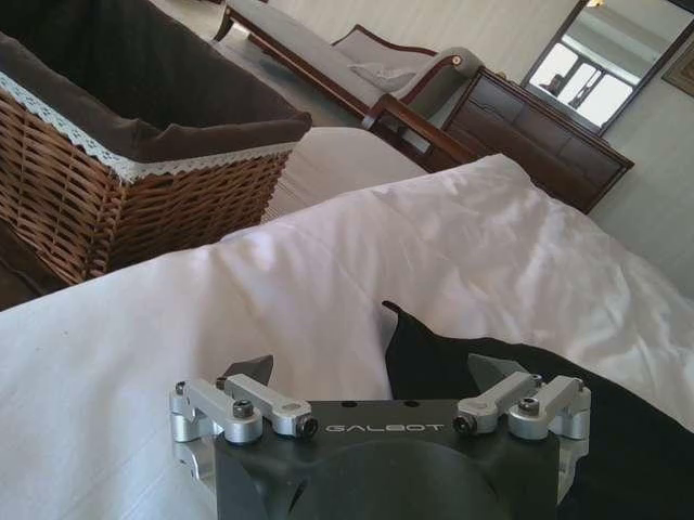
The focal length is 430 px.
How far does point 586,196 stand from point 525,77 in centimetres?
99.2

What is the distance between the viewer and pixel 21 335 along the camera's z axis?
17.4 centimetres

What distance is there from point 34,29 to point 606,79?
3.261 metres

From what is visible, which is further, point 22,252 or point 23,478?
point 22,252

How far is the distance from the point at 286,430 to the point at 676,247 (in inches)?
143.34

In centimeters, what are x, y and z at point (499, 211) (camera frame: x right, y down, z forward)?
(31.0, -11.0, 88.0)

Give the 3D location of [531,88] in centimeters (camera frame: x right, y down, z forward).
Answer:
(130.9, -126.7, 303.9)

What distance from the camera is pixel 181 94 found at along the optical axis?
62.4 centimetres

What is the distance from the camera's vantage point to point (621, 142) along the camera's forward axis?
2.922m

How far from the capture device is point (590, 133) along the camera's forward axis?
2.650 metres

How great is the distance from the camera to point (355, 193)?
516mm

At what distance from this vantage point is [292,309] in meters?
0.291

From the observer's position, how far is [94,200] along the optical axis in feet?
1.182

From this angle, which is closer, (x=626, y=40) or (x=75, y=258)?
(x=75, y=258)

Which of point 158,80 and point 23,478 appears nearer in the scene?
point 23,478

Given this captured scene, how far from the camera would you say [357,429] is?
125 millimetres

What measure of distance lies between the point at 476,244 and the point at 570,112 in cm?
289.6
